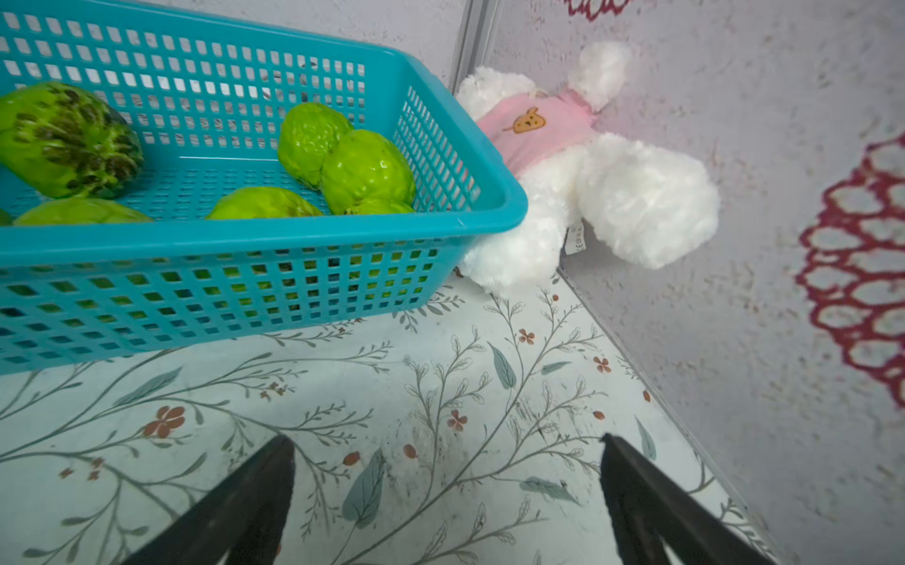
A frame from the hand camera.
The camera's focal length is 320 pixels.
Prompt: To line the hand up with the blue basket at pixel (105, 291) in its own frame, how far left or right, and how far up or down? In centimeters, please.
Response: 15 cm left, 2 cm up

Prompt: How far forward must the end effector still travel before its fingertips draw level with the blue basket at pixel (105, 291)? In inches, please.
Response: 2 in

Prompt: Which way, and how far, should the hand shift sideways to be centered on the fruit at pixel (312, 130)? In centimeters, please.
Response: 13 cm left

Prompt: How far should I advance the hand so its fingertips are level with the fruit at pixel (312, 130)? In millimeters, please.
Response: 247 mm

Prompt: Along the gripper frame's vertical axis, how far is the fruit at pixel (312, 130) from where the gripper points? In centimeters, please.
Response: 7 cm up

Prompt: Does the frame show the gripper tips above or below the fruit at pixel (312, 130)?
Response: below

